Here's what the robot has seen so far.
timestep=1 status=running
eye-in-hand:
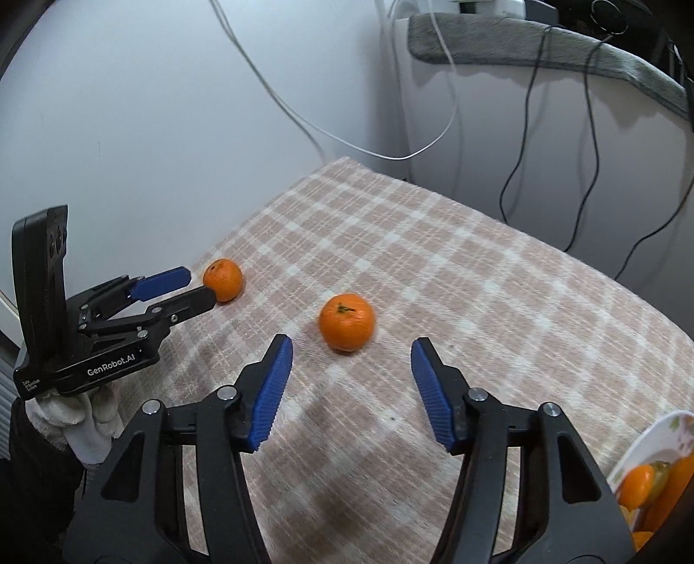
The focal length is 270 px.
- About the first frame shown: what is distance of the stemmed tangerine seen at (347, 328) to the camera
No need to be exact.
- 159 mm.
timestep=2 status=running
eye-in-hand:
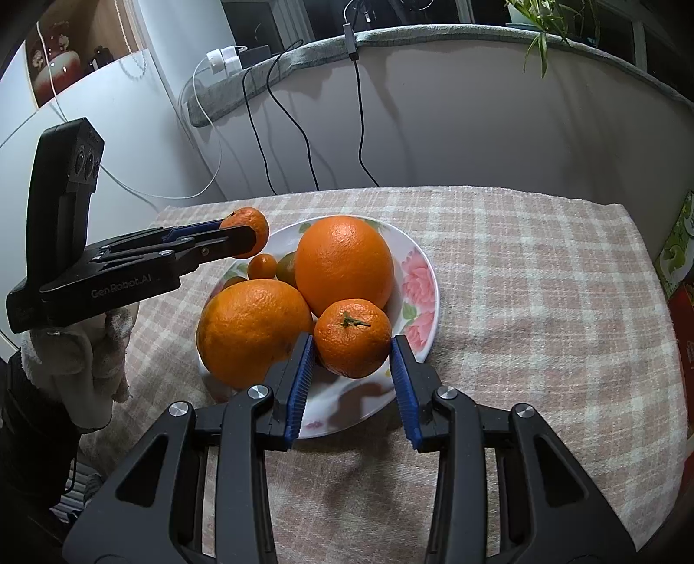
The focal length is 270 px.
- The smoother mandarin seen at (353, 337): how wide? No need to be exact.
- 34 mm.
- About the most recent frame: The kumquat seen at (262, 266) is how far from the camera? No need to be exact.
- 205 mm.
